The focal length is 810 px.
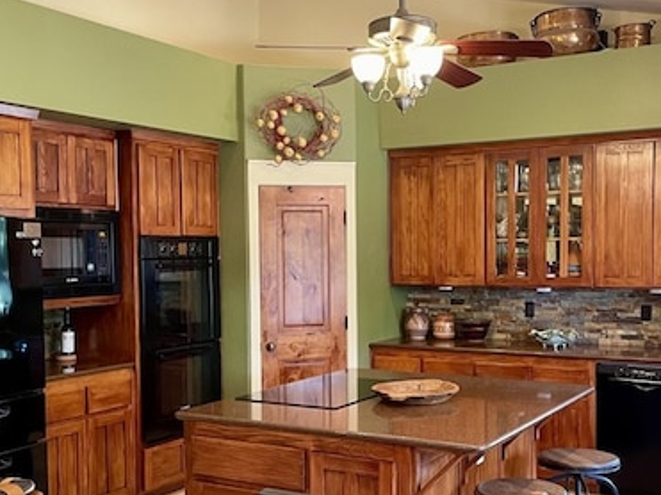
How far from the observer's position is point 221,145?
18.2ft

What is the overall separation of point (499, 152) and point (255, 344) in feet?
7.01

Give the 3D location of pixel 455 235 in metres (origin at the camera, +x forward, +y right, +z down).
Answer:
(5.74, 0.89, -0.08)

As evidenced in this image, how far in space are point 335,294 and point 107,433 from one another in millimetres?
1816

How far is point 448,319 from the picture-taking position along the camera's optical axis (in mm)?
6004

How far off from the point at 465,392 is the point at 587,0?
9.65 feet

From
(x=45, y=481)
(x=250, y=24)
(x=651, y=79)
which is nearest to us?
(x=45, y=481)

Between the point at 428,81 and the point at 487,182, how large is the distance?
2.39 meters

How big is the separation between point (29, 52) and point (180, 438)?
2.52m

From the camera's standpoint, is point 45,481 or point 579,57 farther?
point 579,57

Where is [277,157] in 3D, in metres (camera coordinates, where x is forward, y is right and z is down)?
(5.50, -0.36, -0.60)

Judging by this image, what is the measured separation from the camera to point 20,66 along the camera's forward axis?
412cm

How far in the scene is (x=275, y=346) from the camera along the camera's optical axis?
5525 mm

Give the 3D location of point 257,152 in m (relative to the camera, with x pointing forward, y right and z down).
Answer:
(5.48, -0.49, -0.64)

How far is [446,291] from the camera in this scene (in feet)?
20.4

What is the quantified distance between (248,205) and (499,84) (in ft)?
6.15

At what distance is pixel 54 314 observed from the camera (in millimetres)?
5077

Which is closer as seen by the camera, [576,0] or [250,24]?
[576,0]

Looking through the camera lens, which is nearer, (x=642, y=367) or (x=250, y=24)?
(x=642, y=367)

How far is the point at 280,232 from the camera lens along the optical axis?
5.54 m

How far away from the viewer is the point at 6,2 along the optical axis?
406 cm

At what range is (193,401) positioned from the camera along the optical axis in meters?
5.37

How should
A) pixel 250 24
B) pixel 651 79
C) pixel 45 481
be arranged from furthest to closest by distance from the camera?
pixel 250 24, pixel 651 79, pixel 45 481
